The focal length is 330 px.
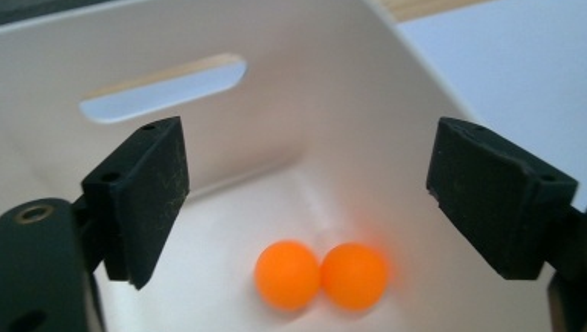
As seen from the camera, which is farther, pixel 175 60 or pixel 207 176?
pixel 207 176

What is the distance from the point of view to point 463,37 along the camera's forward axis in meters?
0.343

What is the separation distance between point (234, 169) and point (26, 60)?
13.7cm

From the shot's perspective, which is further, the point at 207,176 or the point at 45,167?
the point at 207,176

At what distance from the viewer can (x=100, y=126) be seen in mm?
165

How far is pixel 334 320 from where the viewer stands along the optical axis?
0.694ft

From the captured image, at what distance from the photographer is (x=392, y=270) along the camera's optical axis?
0.711ft

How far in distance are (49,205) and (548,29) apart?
18.04 inches

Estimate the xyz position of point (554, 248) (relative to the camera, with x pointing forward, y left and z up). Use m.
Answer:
(0.077, -0.060, -0.019)

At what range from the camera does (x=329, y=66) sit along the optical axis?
0.584 feet

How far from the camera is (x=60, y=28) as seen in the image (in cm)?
12.3

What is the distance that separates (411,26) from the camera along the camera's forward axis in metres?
0.347

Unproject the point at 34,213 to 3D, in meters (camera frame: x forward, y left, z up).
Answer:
(0.068, 0.055, -0.010)

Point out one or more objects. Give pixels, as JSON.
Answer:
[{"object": "slot handle", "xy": [162, 98]}, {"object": "bin", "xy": [346, 75]}]

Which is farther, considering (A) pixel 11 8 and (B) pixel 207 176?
(A) pixel 11 8

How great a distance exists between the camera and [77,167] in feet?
0.584

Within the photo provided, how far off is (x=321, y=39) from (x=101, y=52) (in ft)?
0.326
